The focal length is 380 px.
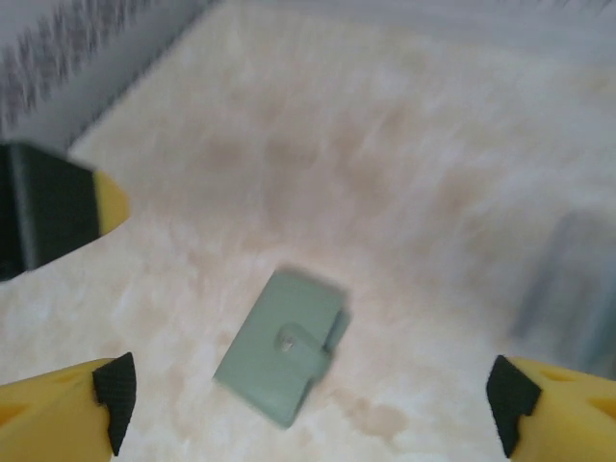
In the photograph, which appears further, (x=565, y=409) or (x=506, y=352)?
(x=506, y=352)

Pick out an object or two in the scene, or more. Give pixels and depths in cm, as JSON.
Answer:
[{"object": "tab clasp", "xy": [306, 352], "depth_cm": 30.6}]

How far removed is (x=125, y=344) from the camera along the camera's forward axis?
361 millimetres

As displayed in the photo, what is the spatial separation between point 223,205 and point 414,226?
0.20m

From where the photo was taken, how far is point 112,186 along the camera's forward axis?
20.8 cm

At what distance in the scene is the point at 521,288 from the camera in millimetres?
306

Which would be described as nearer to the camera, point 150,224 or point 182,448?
point 182,448

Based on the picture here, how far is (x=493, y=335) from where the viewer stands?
295 millimetres

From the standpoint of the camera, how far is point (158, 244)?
0.41m

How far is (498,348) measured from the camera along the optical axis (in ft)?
0.95

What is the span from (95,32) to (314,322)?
543 millimetres

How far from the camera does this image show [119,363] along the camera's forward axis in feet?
0.29

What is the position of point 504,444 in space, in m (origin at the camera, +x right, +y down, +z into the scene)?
(0.046, 0.049, 0.088)

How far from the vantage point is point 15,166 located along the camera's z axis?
0.542 ft

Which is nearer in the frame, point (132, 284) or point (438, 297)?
point (438, 297)

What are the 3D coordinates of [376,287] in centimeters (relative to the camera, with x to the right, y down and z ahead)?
(6.0, 4.6, 33.4)

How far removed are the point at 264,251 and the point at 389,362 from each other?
0.514ft

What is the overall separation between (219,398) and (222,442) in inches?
1.30
